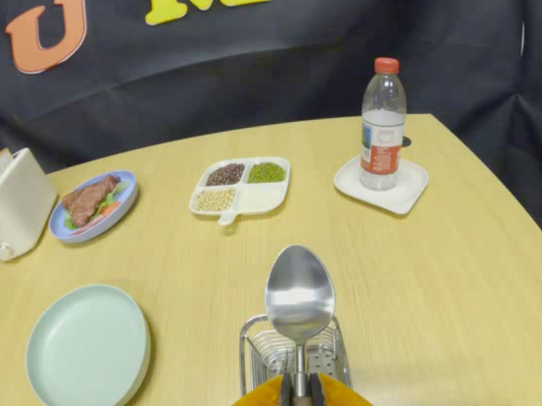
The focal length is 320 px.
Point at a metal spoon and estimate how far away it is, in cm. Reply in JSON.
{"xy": [291, 315], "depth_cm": 15.4}
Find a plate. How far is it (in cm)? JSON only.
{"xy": [90, 332], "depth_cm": 31.9}
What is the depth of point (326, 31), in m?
0.647
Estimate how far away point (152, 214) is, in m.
0.500
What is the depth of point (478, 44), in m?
0.628
